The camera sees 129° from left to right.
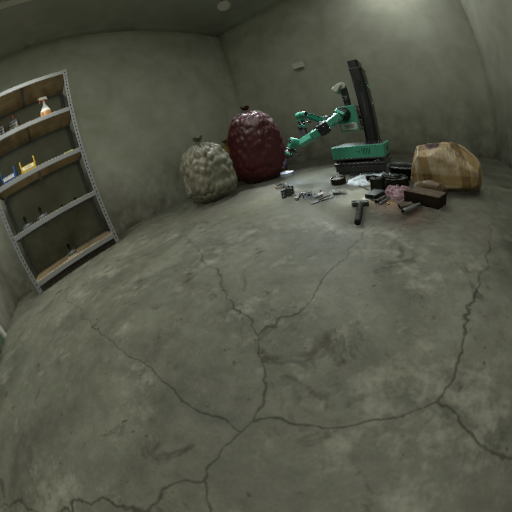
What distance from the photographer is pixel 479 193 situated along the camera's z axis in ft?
2.62

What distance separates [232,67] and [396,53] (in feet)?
8.31

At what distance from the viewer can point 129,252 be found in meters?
1.39

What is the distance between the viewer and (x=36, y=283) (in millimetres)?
1232

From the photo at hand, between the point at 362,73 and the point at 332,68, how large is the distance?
1.38m

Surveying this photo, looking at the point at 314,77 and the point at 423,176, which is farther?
the point at 314,77

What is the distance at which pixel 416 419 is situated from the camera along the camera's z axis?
0.22m

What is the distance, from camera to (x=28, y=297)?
1325 mm

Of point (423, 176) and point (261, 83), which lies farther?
point (261, 83)

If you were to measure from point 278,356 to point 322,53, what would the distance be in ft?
10.98

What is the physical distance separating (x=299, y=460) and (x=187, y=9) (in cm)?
381.2

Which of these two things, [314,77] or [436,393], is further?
[314,77]

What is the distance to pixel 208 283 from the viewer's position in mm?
761

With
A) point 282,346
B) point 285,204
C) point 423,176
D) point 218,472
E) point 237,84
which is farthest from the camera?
point 237,84

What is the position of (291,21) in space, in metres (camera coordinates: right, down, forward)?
(0.488, -3.221, 1.910)

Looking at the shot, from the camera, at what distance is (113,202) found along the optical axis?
6.835ft

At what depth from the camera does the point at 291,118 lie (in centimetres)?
287.4

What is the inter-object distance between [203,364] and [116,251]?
4.852 ft

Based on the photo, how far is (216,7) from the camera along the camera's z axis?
5.546 ft

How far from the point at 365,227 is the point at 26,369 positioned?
1.51 meters

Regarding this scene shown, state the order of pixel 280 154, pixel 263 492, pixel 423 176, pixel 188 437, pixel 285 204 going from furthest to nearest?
pixel 280 154 > pixel 285 204 > pixel 423 176 > pixel 188 437 > pixel 263 492

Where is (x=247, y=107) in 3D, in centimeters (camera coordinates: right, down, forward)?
(-8.6, -151.0, 197.9)

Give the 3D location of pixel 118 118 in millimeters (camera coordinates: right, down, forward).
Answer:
(-1547, -1547, 1910)
